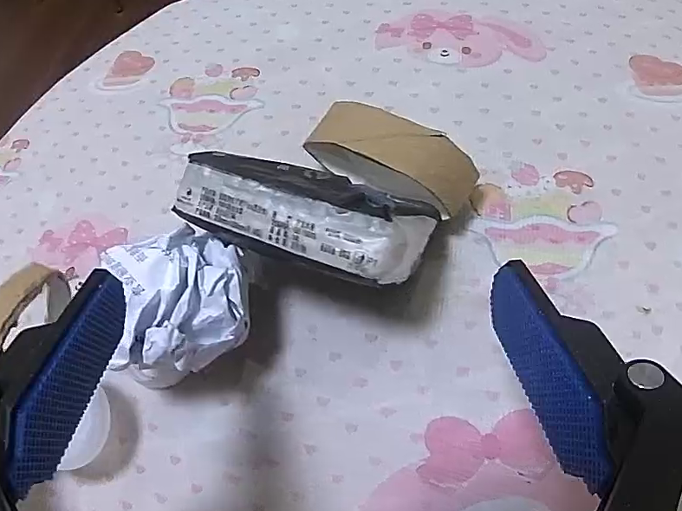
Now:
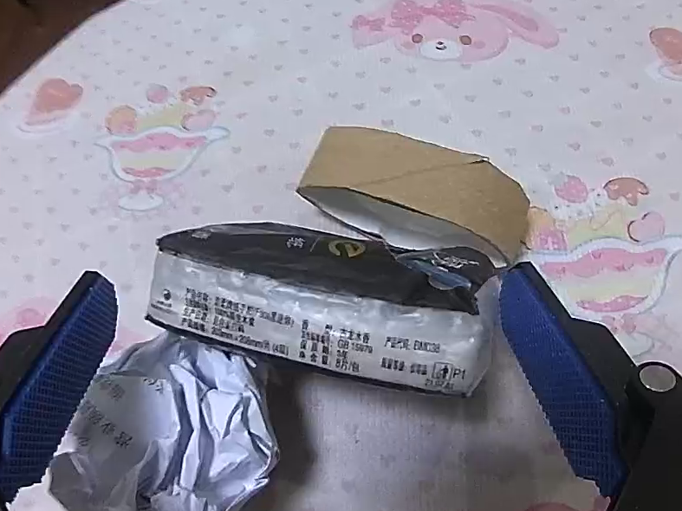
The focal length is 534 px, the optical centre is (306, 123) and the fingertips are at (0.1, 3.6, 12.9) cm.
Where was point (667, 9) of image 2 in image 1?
[652, 40]
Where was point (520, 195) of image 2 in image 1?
[468, 166]
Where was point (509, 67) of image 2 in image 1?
[497, 75]
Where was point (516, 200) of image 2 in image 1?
[463, 169]
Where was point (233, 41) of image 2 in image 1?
[280, 35]
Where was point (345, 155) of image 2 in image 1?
[340, 121]
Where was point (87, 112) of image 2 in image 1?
[154, 79]
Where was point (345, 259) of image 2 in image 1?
[312, 179]
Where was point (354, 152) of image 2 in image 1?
[347, 119]
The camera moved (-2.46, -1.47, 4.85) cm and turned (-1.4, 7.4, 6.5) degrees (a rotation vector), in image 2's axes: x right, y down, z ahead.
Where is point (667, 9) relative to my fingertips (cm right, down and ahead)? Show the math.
Same point in image 1: (652, 40)
Lens distortion: too large to triangulate
Estimated depth ≈ 19.5 cm
Right of the camera ≈ 16.2 cm
Down from the camera ≈ -5.1 cm
From the fingertips = (right, down, depth) − fingertips = (16.2, -5.1, 19.5) − (0.1, 3.6, 12.9) = (16.1, -8.7, 6.6) cm
Would the fingertips close on that exact spot? no
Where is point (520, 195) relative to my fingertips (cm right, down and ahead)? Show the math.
Same point in image 1: (468, 166)
Lens distortion: noticeable, but triangulation still works here
Without the rotation = (468, 166) rotated by (1.4, -7.4, -6.5) degrees = (398, 138)
Disparity in x = 398 − 520 = -122 px
Pixels from centre = 398 − 306 = 92 px
Depth = (focal length × move right − pixels from centre × move ahead) ÷ disparity = (534 × (-2.46) − 92 × 4.85) ÷ (-122) = (-1313.64 − 446.2) ÷ (-122) = -1759.84 ÷ (-122) = 14.4 cm
Right of the camera ≈ 6.2 cm
Down from the camera ≈ 2.1 cm
From the fingertips = (right, down, depth) − fingertips = (6.2, 2.1, 14.4) − (0.1, 3.6, 12.9) = (6.1, -1.5, 1.5) cm
Would the fingertips close on that exact spot? no
